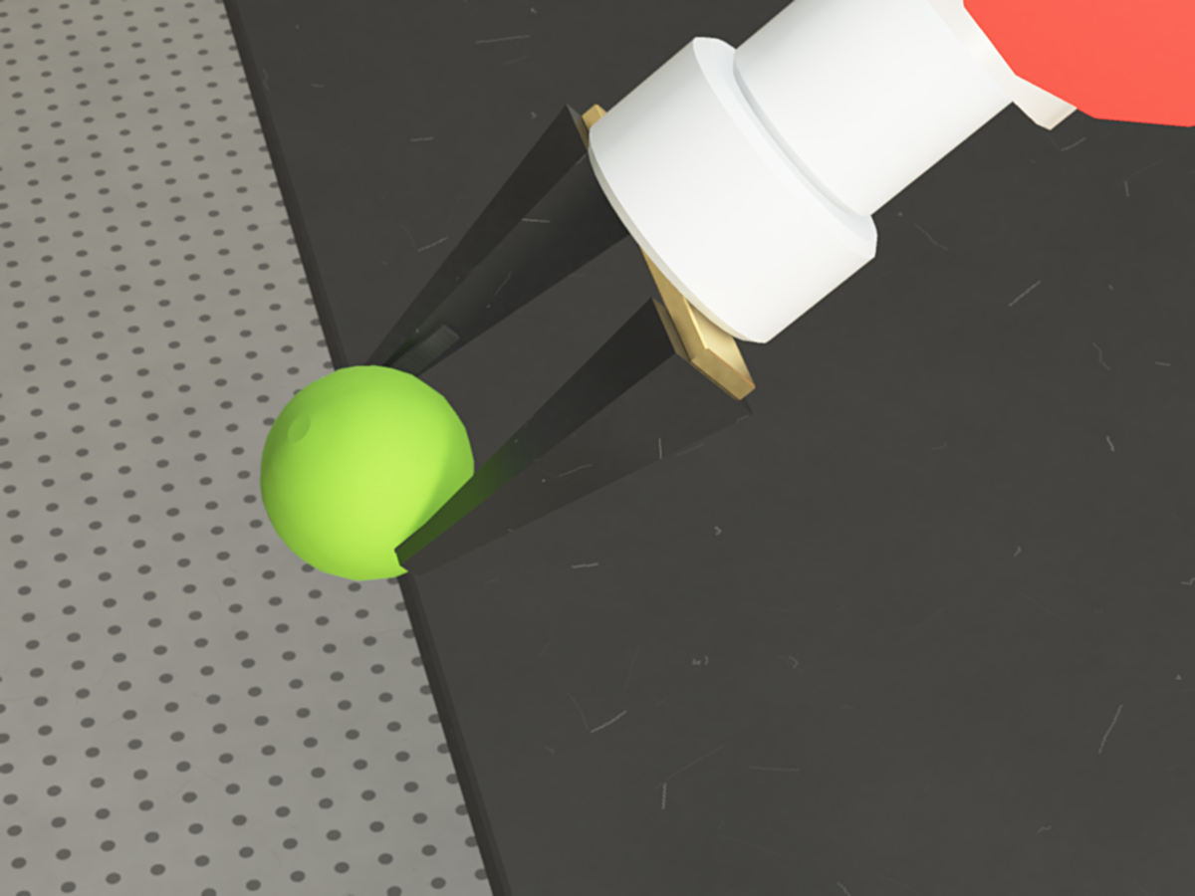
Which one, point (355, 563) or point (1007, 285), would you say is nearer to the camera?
point (355, 563)

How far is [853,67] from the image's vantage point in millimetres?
690

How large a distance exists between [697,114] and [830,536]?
0.361m

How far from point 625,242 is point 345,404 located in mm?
448

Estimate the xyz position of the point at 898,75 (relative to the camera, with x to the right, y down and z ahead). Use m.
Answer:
(0.076, -0.094, 0.688)

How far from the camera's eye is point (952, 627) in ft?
3.260

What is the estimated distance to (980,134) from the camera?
1.240 metres

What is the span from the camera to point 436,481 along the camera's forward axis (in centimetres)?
74.4

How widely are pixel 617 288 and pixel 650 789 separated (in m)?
0.287

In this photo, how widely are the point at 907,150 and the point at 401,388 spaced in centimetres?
15.5

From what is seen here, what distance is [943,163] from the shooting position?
4.012ft

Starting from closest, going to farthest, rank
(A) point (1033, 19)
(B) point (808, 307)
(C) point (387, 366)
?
1. (A) point (1033, 19)
2. (B) point (808, 307)
3. (C) point (387, 366)

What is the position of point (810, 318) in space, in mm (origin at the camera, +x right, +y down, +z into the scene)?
(89, -54, 1136)

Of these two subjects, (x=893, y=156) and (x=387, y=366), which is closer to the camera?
(x=893, y=156)

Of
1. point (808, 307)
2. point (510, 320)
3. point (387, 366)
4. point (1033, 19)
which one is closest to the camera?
point (1033, 19)

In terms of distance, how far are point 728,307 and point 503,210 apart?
9.1cm

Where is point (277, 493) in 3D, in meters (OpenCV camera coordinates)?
(-0.088, 0.012, 0.748)

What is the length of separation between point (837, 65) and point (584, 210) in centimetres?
10.2

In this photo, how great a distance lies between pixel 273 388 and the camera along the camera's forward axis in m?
2.060

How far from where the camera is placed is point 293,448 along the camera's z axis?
74.6 cm

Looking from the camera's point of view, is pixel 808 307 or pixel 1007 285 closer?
pixel 808 307

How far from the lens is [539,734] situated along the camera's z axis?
0.954 meters

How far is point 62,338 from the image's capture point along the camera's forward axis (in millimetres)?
2108
